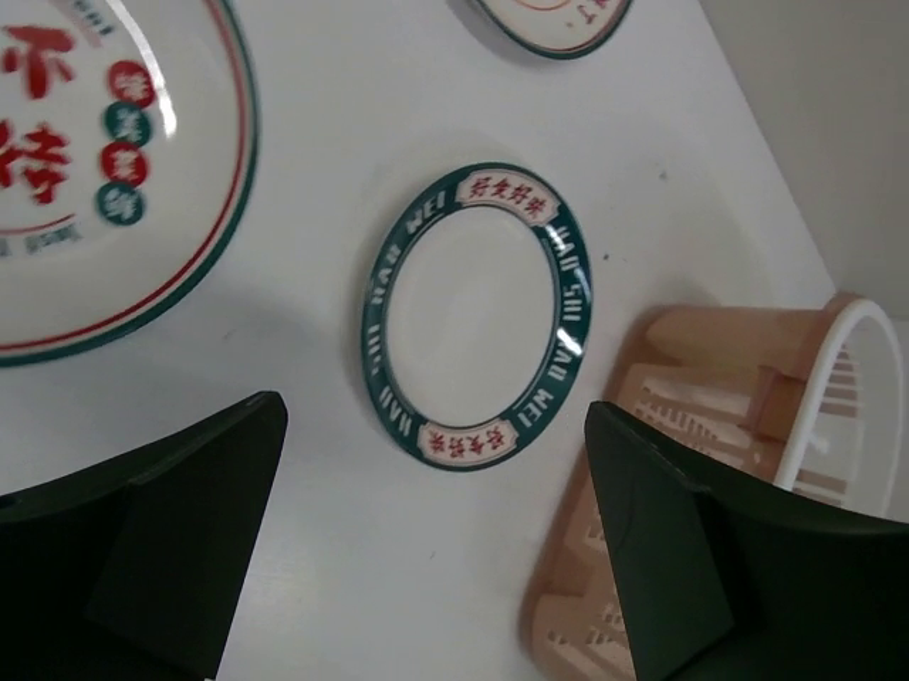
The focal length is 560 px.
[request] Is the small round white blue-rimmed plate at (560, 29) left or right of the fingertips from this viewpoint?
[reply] right
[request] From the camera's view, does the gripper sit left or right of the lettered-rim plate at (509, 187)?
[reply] left
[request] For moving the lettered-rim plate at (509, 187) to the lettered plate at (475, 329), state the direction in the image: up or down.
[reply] down
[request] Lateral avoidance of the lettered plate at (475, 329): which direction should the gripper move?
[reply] left
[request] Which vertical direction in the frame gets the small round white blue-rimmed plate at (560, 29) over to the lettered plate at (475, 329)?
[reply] down
